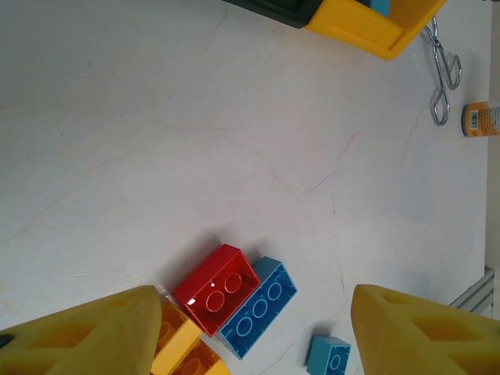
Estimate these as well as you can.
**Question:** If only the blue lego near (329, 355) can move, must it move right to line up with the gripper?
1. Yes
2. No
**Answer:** 2

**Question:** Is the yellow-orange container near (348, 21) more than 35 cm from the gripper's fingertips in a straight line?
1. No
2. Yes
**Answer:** 1

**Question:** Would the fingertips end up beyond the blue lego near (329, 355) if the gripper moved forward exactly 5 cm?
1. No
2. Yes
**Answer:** 1

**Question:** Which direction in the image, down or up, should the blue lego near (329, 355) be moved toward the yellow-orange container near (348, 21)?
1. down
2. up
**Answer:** 2

